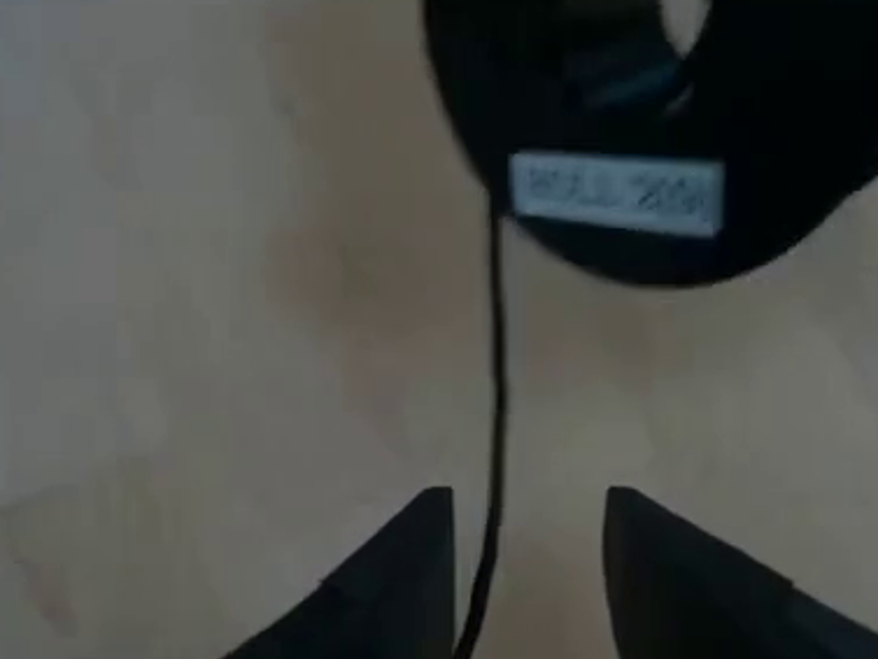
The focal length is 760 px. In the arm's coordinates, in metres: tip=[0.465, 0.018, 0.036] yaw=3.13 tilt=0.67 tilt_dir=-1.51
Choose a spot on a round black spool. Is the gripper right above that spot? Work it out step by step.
Round black spool: pixel (820, 73)
Going straight down, the gripper lands at: (525, 543)
Gap right in the picture ≈ 0.032 m
Gap up in the picture ≈ 0.041 m
Picture right, in the arm's axes = (cos(yaw), sin(yaw)) = (cos(3.13), sin(3.13)) = (-1.000, 0.012)
Picture up, in the arm's axes = (-sin(yaw), cos(yaw)) = (-0.012, -1.000)
Move = gap right × picture right + gap up × picture up = 0.032 × (-1.000, 0.012) + 0.041 × (-0.012, -1.000) = (-0.032, -0.041) m
New position = tip + move = (0.465, 0.018) + (-0.032, -0.041) = (0.433, -0.023) m
Distance to move = √((-0.032)² + (-0.041)²) = 0.052 m
Lined up (within 0.02 m)? 0.052 ≥ 0.02, so no
